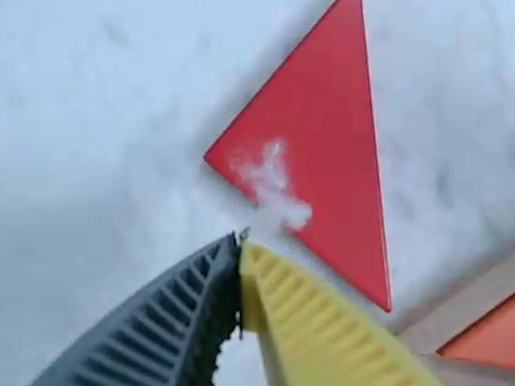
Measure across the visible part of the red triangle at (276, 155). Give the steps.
Actual size: about 4.9 cm
Edge pixels: (207, 162), (376, 145)
Size in the image = sqrt((376 - 207)^2 + (162 - 145)^2) = 170 px
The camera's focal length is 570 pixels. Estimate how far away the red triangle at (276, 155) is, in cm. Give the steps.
Distance from the camera = focal length * actual size / size in the image = 570 * 4.9 / 170 = 16.4 cm
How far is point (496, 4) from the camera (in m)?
0.175
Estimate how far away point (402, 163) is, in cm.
17.3
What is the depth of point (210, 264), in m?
0.115
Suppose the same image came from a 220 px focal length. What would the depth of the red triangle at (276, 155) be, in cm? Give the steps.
Distance from the camera = focal length * actual size / size in the image = 220 * 4.9 / 170 = 6.3 cm
